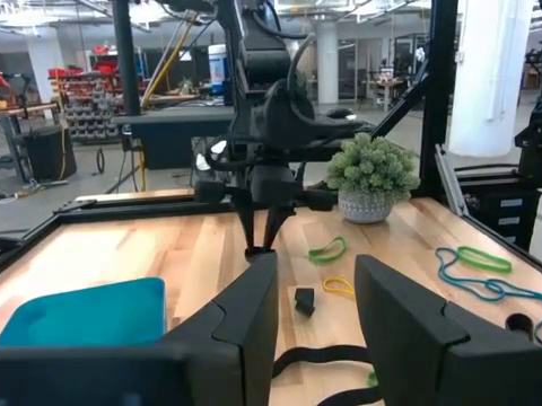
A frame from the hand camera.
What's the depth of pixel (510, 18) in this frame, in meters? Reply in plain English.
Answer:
The z-distance from the camera to pixel (510, 18) is 2.838 meters.
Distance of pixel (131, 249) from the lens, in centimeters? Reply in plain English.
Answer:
Looking through the camera, pixel (131, 249) is about 58.9 centimeters away.
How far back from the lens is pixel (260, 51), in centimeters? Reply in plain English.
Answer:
From the lens, pixel (260, 51) is about 46.4 centimeters away.
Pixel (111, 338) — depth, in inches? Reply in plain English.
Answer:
Pixel (111, 338) lies at roughly 14.4 inches from the camera.
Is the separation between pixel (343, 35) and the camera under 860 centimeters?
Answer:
Yes
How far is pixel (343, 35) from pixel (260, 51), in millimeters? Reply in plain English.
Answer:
The real-world distance between pixel (343, 35) and pixel (260, 51) is approximately 4130 millimeters.
